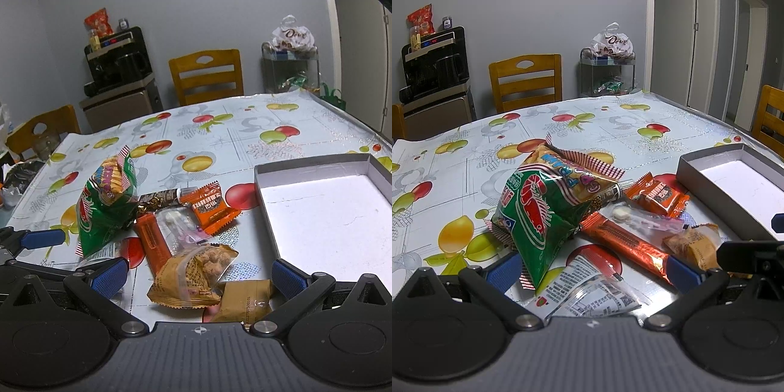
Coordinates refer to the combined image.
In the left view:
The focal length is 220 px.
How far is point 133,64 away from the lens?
3.820 feet

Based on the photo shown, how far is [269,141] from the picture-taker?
41.3cm

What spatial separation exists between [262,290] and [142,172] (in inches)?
12.66

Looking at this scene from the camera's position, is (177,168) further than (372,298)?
Yes

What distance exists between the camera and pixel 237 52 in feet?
3.655

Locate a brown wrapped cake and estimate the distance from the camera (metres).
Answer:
(245, 301), 0.163 metres

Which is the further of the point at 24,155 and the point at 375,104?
the point at 375,104

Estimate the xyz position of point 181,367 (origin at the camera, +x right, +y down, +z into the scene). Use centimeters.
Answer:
(-0.3, 3.8, 4.0)

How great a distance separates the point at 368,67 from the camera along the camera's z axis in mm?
1562

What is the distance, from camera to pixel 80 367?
0.034 metres

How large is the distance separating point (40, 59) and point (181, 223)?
65.10 inches

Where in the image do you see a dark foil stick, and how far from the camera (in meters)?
(159, 199), 0.314 meters

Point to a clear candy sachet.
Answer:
(178, 225)

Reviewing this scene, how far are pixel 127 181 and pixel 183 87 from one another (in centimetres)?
119.9

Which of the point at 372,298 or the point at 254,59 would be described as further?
the point at 254,59

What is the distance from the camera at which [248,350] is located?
0.148ft

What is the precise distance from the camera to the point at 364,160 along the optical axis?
0.878 feet

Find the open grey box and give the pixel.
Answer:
[267,207]

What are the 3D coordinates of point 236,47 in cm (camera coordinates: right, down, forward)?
(25.4, -97.2, 121.9)

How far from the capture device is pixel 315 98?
0.518 m

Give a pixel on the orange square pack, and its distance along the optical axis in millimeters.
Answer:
(212,209), 269 millimeters

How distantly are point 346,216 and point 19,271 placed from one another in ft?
1.081

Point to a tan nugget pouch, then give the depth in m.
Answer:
[192, 278], 0.184 m
